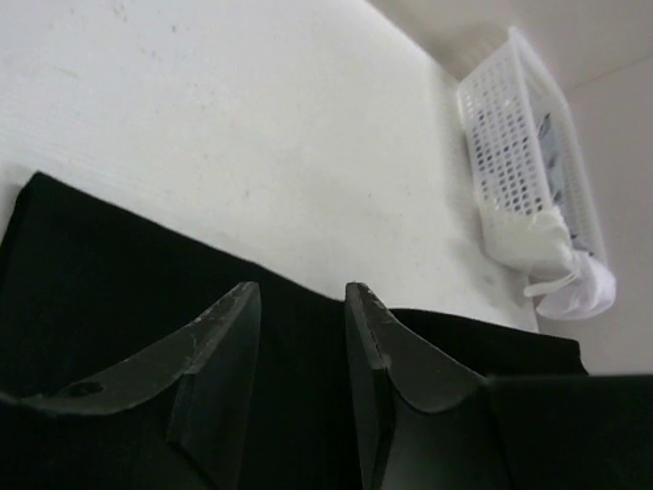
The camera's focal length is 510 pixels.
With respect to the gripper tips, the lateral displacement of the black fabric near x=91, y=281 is 11.4 cm left.
